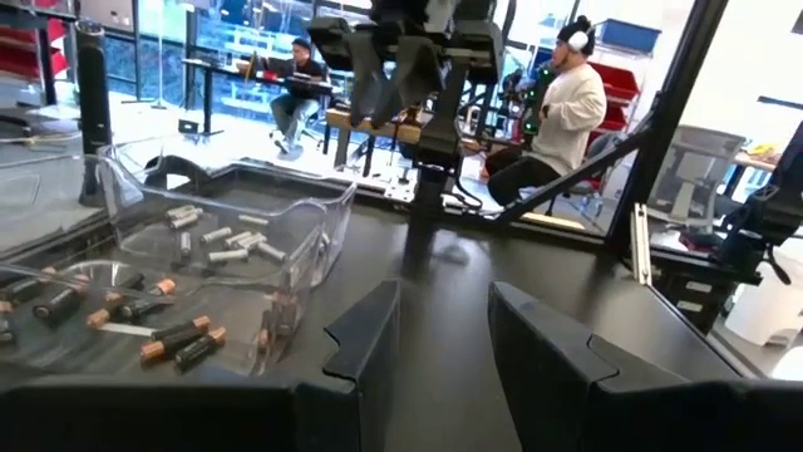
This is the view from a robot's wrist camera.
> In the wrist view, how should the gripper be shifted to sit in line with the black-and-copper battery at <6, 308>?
Left by 32.0 centimetres and down by 10.9 centimetres.
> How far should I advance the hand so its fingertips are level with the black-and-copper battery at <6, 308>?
About 17.5 centimetres.
